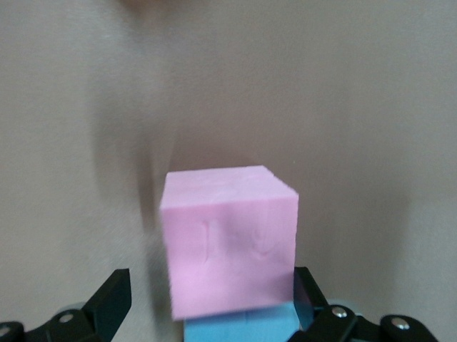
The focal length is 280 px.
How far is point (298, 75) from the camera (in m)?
0.167
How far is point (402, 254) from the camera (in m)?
0.213
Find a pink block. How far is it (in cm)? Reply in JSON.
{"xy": [229, 219], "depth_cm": 12.0}
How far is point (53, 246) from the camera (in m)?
0.171
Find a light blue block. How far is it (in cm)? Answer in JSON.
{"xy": [270, 324], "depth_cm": 14.6}
